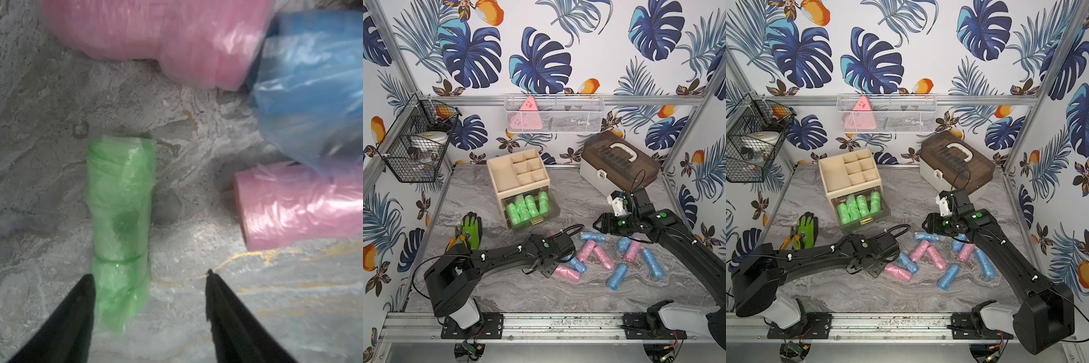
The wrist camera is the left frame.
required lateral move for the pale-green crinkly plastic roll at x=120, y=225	Left
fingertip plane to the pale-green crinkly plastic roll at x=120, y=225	0.027m
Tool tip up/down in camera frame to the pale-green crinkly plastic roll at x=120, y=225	Up
